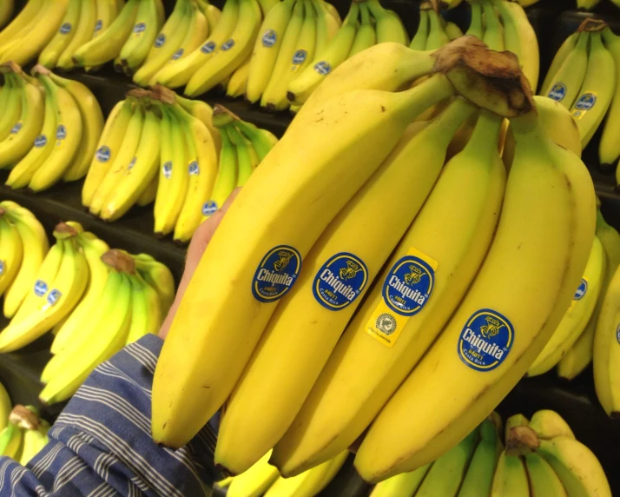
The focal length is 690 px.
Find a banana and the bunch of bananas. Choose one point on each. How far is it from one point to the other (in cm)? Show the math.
Banana: at (494, 306), depth ~ 30.3 cm
Bunch of bananas: at (350, 245), depth ~ 31.1 cm
Gap across the image ~ 6.8 cm
Depth gap = 31.1 - 30.3 = 0.8 cm
Distance = sqrt(gap across the image**2 + depth gap**2) = sqrt(6.8**2 + 0.8**2) = 6.8 cm
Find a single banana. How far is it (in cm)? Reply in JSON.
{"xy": [260, 247], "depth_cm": 30.0}
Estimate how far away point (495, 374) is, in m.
0.30
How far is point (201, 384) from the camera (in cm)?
30.2
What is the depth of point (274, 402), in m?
0.31
